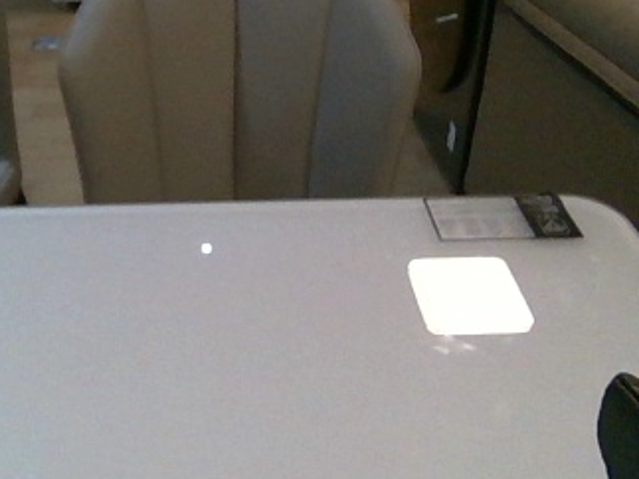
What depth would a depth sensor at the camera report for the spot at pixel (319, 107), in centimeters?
108.7 centimetres
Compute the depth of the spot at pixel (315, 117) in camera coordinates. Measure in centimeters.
109.5 centimetres
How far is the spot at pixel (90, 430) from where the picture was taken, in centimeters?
54.9 centimetres
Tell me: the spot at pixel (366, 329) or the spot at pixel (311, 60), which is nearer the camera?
the spot at pixel (366, 329)
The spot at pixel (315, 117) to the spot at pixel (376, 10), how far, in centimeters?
16.9 centimetres
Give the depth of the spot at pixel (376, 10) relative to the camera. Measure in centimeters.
100.5 centimetres
